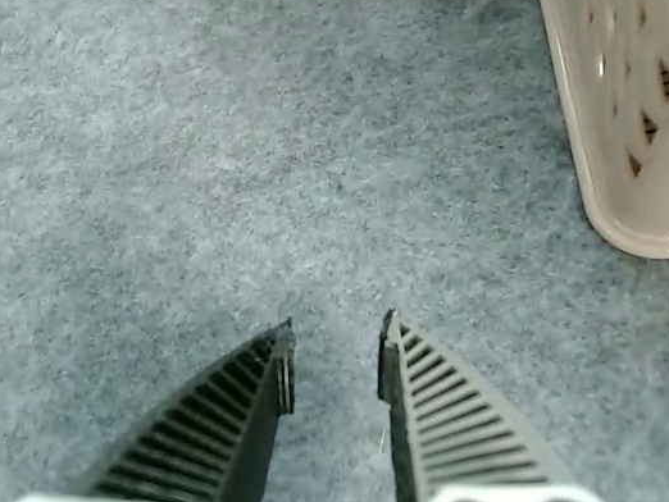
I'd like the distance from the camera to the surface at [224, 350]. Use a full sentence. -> The estimated depth of the surface at [224, 350] from the camera is 17.4 cm.
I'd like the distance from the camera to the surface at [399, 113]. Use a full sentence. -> The estimated depth of the surface at [399, 113] from the camera is 19.6 cm.
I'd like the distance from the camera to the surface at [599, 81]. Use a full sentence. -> The estimated depth of the surface at [599, 81] from the camera is 15.4 cm.
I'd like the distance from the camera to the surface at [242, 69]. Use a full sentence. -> The estimated depth of the surface at [242, 69] from the camera is 22.0 cm.
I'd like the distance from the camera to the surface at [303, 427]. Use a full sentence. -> The estimated depth of the surface at [303, 427] from the camera is 15.9 cm.
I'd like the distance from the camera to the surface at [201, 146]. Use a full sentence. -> The estimated depth of the surface at [201, 146] from the camera is 20.9 cm.
